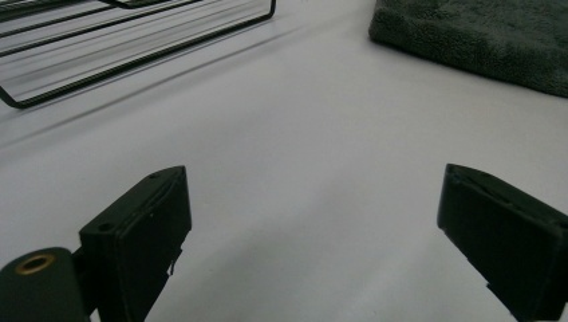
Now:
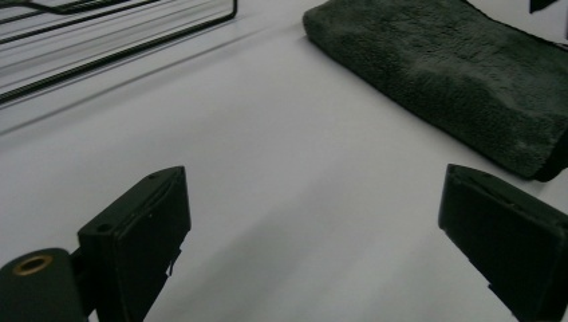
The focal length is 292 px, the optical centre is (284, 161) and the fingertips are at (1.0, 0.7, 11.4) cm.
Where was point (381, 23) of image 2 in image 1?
[434, 12]
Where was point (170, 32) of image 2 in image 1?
[211, 31]
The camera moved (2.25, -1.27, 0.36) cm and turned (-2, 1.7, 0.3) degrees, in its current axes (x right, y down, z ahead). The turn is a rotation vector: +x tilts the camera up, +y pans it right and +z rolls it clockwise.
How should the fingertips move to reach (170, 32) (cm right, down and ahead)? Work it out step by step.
In image 1: (211, 31)
Lens distortion: small
Without the rotation = (211, 31) rotated by (2, -1.7, -0.3) degrees = (200, 18)
Disparity in x = 200 - 170 = 30 px
Pixels from centre = 200 - 284 = -84 px
Depth = (focal length * move right - pixels from centre * move ahead) / disparity = (292 * 2.25 - (-84) * 0.36) / 30 = (657 - (-30.24)) / 30 = 687.24 / 30 = 22.9 cm
Right of the camera = (x - centre x) * depth / focal length = (170 - 284) * 22.9 / 292 = -8.9 cm
Down from the camera = (y - centre y) * depth / focal length = (32 - 161) * 22.9 / 292 = -10.1 cm
Offset = (right, down, depth) - fingertips = (-8.9, -10.1, 22.9) - (1.0, 0.7, 11.4) = (-9.9, -10.8, 11.5) cm
Between the fingers? no
